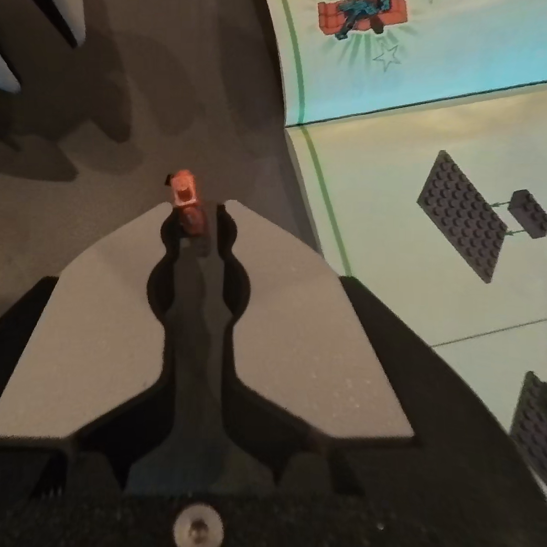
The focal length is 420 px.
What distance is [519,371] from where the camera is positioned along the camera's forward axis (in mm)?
181

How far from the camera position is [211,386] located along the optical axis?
6.21 inches

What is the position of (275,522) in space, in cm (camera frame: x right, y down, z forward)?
(-0.1, 2.9, 5.4)

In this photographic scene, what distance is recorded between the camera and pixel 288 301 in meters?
0.091

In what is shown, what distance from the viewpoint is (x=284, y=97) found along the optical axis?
174mm

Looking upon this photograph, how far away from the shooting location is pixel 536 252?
0.634ft

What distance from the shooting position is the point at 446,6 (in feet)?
0.602

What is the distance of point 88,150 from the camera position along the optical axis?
165mm

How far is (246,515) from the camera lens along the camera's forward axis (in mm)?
54

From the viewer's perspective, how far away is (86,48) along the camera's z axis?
0.174 m
